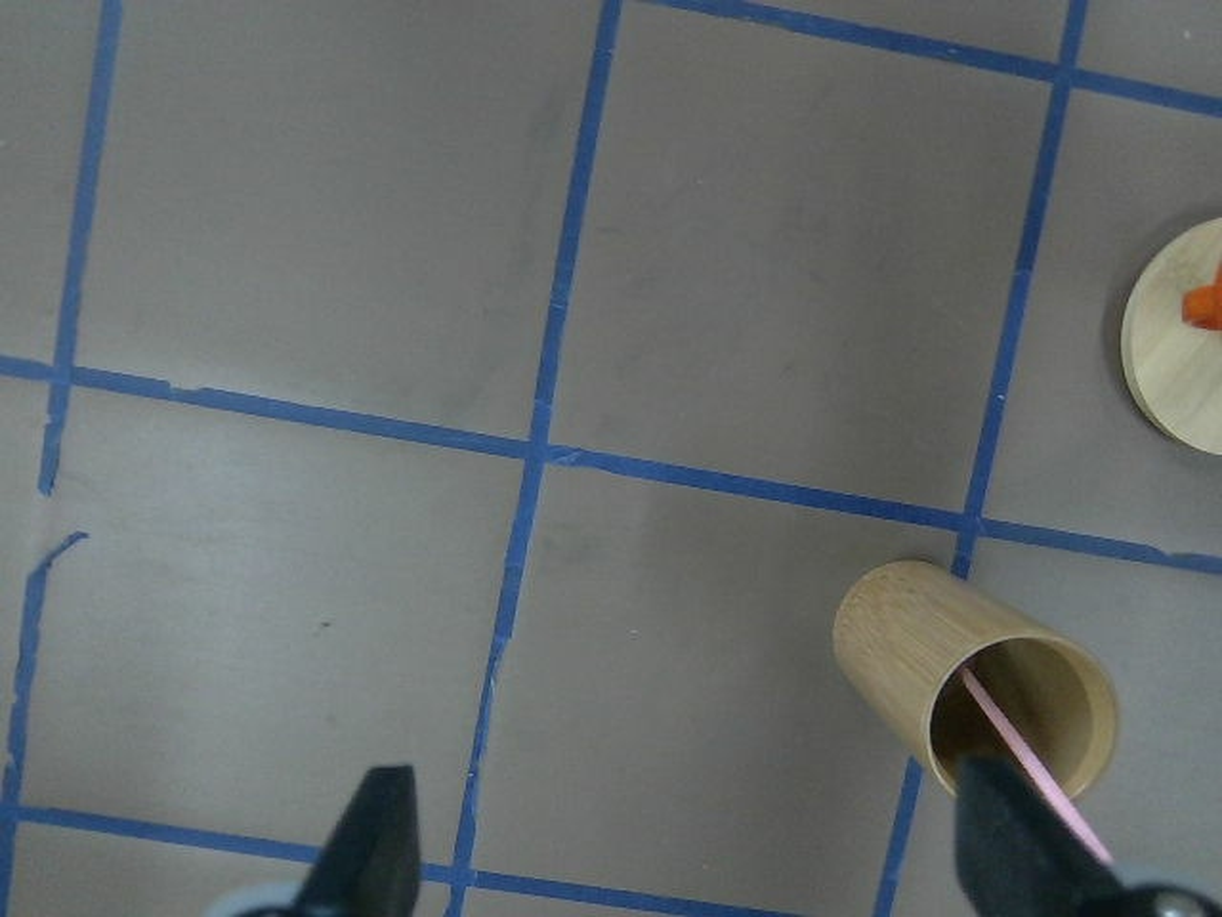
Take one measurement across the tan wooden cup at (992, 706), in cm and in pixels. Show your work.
Physical size ≈ 14.2 cm
Edge pixels: (836, 621), (1104, 768)
Size in the image = √((1104 - 836)² + (768 - 621)²) = 306 px
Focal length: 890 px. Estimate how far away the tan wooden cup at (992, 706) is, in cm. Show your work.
Distance = focal length · physical size / size in the image = 890 · 14.2 / 306 = 41.3 cm
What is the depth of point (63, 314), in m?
0.453
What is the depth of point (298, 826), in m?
0.483
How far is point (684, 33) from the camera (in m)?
0.450
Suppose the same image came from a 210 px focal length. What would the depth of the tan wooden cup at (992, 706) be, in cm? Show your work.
Distance = focal length · physical size / size in the image = 210 · 14.2 / 306 = 9.7 cm
